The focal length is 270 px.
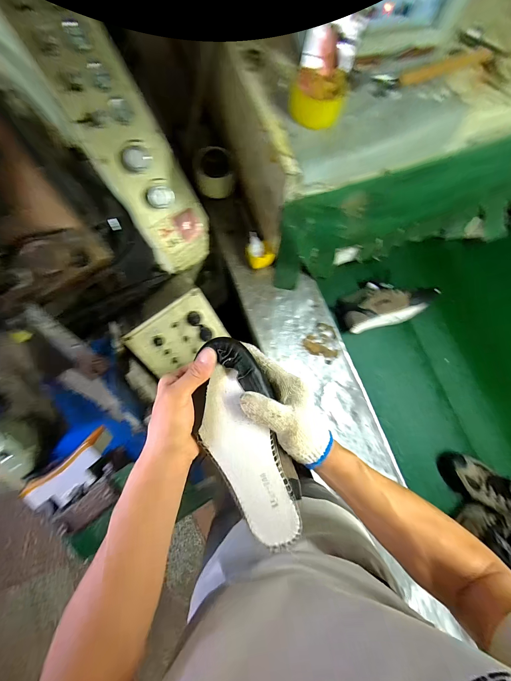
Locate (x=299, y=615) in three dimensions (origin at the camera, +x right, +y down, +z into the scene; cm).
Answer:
(4.3, 27.3, 27.2)

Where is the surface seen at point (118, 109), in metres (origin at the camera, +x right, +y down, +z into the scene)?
(-0.344, -0.579, 0.690)

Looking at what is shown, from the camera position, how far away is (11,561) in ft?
4.191

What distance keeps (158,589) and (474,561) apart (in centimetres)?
35.3

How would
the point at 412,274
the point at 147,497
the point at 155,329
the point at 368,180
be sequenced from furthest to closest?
the point at 412,274 → the point at 155,329 → the point at 368,180 → the point at 147,497

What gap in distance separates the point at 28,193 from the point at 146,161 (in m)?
0.489

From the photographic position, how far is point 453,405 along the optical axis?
2.740 feet

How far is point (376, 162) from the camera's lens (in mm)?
564

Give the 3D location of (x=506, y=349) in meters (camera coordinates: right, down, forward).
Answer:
(0.999, 0.034, 1.094)

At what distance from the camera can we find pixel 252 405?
299mm

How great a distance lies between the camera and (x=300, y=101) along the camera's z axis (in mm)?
516

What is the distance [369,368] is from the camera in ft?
2.803

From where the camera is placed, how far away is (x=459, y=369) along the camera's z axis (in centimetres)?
83.6

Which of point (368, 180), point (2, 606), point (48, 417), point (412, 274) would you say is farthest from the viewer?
point (2, 606)

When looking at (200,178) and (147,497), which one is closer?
(147,497)

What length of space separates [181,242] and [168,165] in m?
0.204

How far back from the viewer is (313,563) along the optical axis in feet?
1.177

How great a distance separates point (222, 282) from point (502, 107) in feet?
2.684

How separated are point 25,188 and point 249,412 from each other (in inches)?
14.77

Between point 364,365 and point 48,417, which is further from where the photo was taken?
point 364,365

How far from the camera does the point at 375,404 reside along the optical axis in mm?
845

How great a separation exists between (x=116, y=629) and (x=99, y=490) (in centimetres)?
16.8

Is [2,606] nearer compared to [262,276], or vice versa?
[262,276]
